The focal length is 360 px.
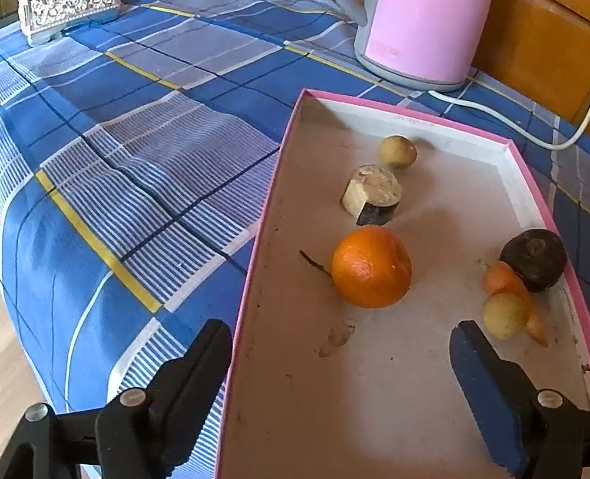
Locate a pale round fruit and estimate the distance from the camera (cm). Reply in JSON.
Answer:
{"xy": [504, 316], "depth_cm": 16.3}

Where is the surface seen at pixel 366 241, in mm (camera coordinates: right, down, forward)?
(33, 1, 163)

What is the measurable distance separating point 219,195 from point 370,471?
17.7cm

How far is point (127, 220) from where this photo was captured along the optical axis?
200 mm

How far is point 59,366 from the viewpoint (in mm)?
176

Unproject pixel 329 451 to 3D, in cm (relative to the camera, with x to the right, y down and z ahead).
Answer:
(1.2, 9.0, 13.4)

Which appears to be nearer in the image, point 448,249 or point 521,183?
point 448,249

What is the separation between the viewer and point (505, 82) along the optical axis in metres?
0.444

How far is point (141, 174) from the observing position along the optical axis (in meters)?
0.227

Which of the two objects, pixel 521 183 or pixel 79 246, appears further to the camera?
pixel 521 183

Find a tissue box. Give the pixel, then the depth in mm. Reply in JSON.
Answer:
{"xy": [68, 1], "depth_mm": 377}

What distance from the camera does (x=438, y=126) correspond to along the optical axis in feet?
0.882

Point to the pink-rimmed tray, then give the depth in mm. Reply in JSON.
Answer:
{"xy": [248, 305], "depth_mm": 155}

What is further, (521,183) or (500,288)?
(521,183)

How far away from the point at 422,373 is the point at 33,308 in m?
0.238

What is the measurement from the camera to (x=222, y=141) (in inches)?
10.28

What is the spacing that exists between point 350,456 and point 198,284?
0.109 metres

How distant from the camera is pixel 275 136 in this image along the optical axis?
0.898 feet

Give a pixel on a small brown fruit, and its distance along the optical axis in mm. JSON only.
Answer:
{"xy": [397, 151], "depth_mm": 243}

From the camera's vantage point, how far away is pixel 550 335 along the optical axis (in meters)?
0.175

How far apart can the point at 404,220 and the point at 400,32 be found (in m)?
0.229

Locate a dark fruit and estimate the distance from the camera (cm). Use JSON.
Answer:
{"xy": [532, 258], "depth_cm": 18.3}
